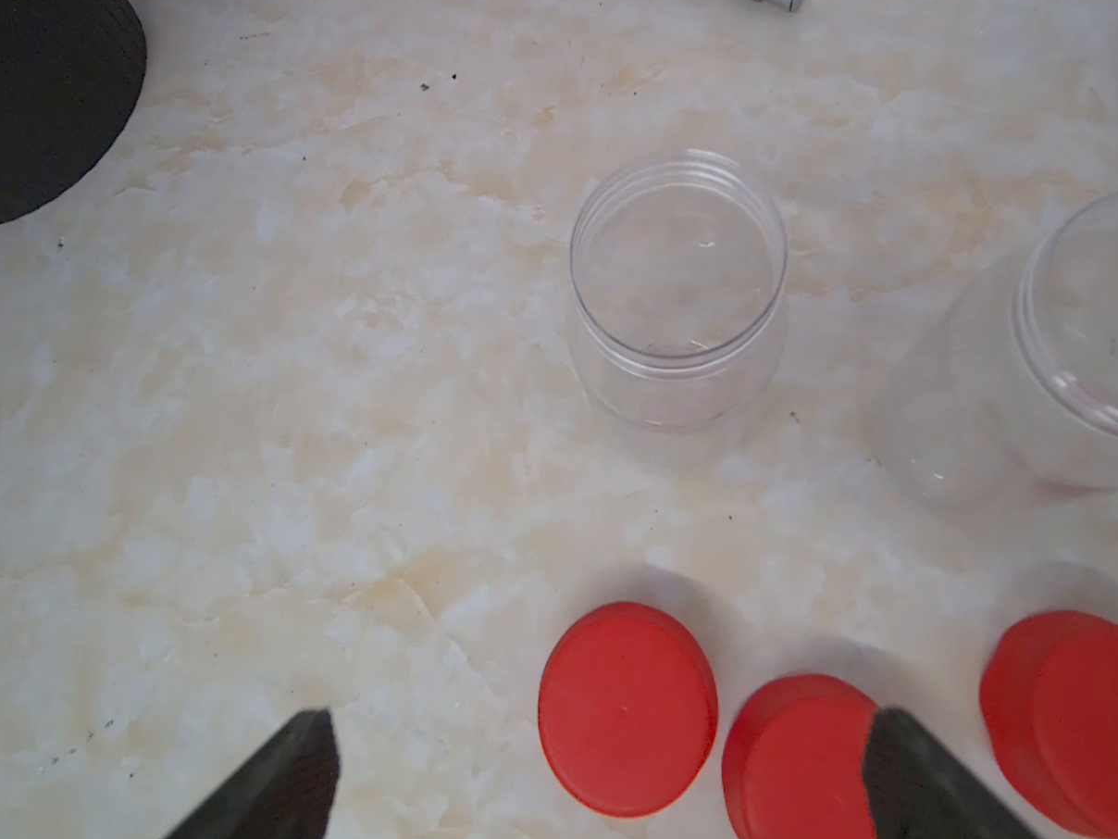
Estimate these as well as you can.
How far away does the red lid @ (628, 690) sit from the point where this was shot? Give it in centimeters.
The depth is 23 centimeters.
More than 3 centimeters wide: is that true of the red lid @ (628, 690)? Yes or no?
Yes
